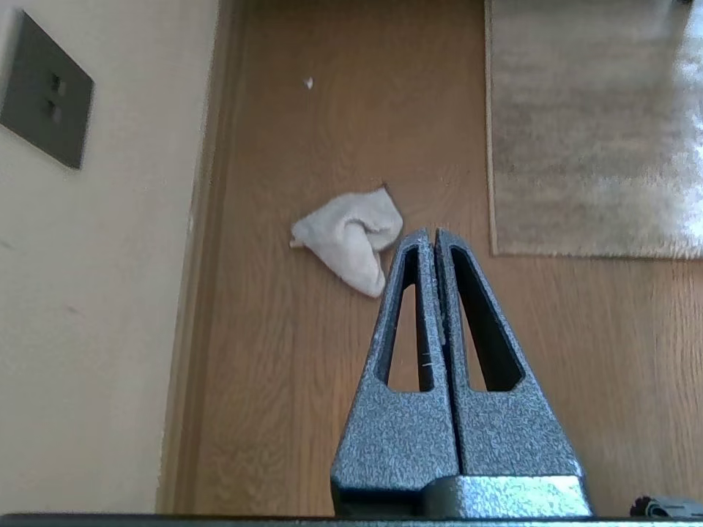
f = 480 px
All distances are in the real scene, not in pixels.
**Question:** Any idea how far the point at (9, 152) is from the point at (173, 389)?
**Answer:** 348 mm.

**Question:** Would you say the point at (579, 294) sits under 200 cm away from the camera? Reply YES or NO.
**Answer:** YES.

